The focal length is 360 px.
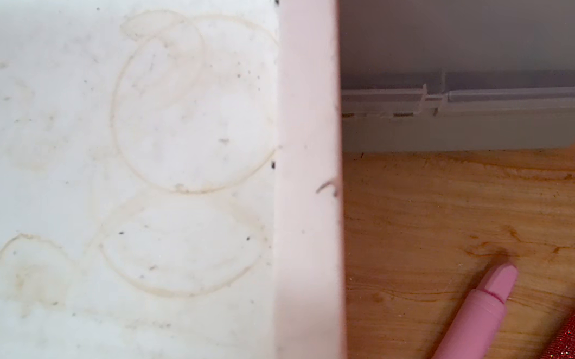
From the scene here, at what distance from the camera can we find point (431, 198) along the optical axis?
348 mm

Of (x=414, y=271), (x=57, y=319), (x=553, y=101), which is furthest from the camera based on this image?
(x=414, y=271)

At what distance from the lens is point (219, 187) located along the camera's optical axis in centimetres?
11.7

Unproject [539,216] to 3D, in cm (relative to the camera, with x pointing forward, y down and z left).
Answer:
(32.5, 3.3, -24.0)

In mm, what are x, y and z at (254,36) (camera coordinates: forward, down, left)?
(134, -46, 11)

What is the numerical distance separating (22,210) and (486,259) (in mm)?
340

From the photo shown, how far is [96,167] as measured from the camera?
0.13 metres

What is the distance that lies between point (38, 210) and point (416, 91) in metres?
0.22

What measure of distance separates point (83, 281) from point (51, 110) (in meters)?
0.06

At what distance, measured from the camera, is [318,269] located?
7.0 centimetres

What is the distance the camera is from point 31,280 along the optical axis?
0.12 meters

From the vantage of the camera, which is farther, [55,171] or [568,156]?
[568,156]

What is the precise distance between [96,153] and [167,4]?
0.06 meters

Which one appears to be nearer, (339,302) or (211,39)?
(339,302)

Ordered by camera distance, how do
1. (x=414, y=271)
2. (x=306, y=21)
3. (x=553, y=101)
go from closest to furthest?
(x=306, y=21) < (x=553, y=101) < (x=414, y=271)

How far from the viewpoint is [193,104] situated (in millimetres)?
129

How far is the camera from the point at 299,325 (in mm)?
67

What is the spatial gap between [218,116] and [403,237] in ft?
0.86

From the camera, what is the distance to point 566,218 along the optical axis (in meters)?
0.32

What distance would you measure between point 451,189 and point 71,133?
1.045 ft

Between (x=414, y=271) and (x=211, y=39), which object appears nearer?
(x=211, y=39)

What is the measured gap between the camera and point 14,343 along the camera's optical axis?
0.11m

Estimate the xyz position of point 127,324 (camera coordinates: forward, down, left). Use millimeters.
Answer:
(107, 40, 46)
